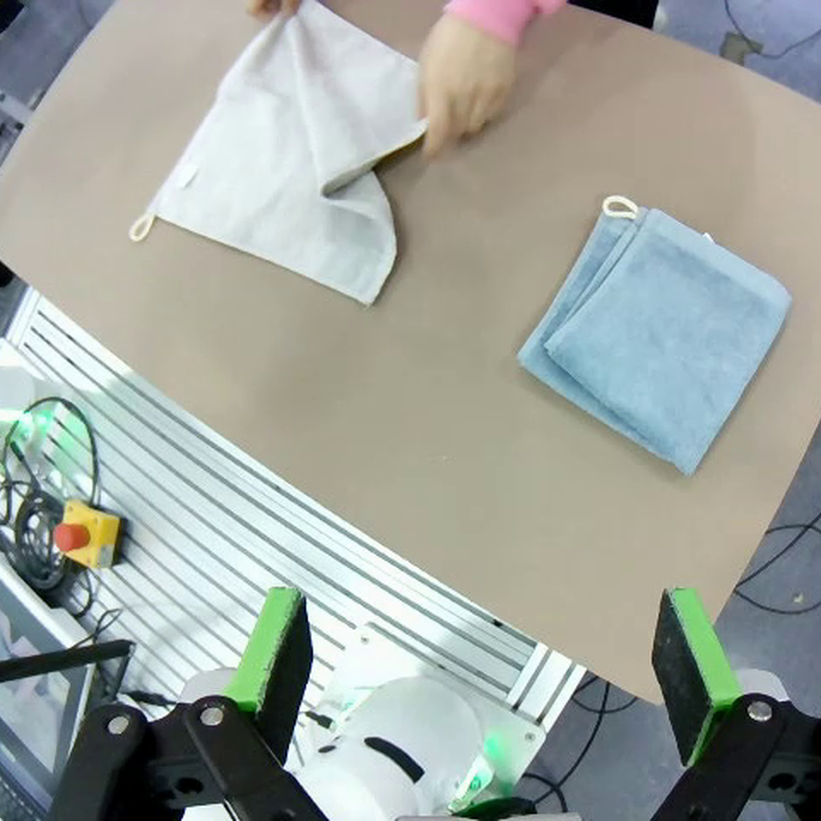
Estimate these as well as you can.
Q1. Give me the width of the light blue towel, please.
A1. around 177mm

